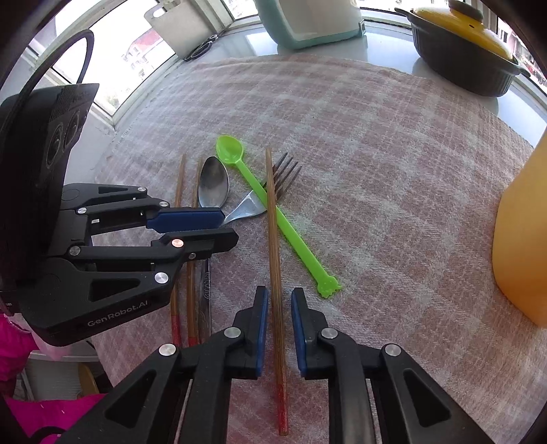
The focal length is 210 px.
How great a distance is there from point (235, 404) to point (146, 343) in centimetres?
11.0

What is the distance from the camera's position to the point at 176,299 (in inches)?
6.39

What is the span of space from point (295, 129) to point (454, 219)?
15.1 centimetres

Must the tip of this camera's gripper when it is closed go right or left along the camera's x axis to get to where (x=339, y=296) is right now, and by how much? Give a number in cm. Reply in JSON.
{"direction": "right", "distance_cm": 3.9}

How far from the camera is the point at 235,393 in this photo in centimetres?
12.3

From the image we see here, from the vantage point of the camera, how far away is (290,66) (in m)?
0.21

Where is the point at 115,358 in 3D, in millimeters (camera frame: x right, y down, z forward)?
(-206, 154, 176)

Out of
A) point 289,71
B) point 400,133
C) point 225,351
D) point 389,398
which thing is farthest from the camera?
point 289,71

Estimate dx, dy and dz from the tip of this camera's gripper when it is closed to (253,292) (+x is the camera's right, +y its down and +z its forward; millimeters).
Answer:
(-17, 2, 13)

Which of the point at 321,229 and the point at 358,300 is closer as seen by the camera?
the point at 358,300

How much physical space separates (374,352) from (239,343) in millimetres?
53

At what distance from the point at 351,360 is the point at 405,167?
0.448 feet

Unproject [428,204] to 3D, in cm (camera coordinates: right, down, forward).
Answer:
(10.6, -2.3, 11.6)

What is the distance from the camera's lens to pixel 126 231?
0.22 meters

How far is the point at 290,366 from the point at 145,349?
0.15 metres

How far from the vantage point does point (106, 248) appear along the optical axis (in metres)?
0.08

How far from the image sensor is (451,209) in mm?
109

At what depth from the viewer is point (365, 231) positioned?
12.8 cm

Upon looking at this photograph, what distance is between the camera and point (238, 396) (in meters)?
0.12

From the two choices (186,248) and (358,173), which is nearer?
(186,248)

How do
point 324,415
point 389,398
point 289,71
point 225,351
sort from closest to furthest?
point 389,398 < point 225,351 < point 324,415 < point 289,71

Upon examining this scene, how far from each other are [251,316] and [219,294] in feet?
0.22

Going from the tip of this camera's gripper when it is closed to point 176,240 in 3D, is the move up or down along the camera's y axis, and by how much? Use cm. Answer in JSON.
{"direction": "up", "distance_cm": 3.5}

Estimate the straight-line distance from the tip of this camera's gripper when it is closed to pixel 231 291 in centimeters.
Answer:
3.9

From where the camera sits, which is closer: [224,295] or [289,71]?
[224,295]

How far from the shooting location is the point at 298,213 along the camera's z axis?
14.8 cm

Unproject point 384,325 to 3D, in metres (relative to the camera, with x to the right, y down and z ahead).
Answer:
(0.066, 0.054, 0.107)
